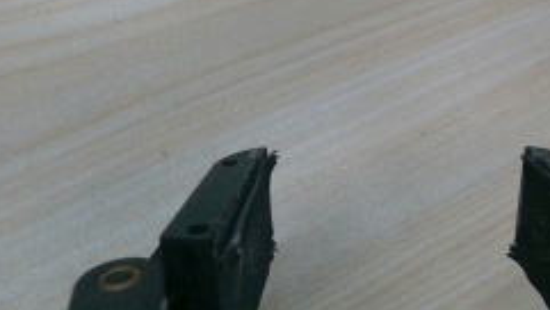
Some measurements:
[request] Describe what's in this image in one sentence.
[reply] Two dark gripper fingers with worn, ragged inner edges are spread apart over a pale wood-grain surface.
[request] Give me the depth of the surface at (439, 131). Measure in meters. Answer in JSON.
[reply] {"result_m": 0.163}
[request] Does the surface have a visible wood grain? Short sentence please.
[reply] Yes, wood grain streaks run across it.
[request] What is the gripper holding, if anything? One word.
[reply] Nothing
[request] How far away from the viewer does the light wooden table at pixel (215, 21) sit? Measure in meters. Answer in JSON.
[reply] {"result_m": 0.178}
